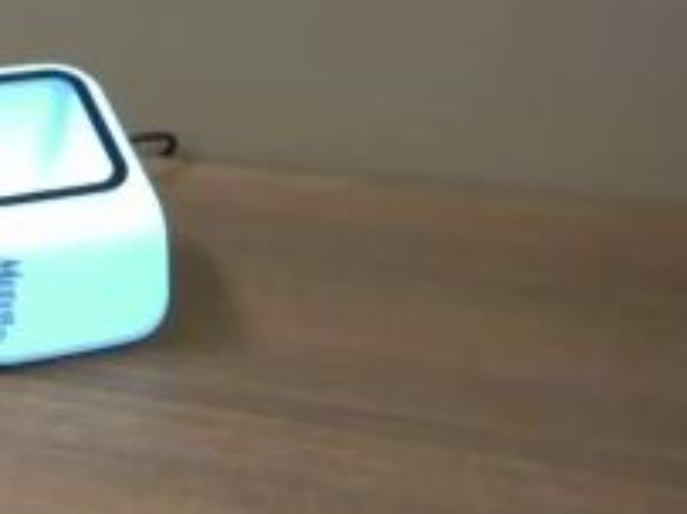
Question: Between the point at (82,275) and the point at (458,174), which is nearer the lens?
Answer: the point at (82,275)

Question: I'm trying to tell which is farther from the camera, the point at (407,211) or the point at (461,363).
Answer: the point at (407,211)

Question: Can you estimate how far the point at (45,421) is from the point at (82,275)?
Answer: ~0.061 m

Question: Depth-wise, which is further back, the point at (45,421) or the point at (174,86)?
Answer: the point at (174,86)

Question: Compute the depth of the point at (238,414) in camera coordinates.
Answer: ~0.431 m

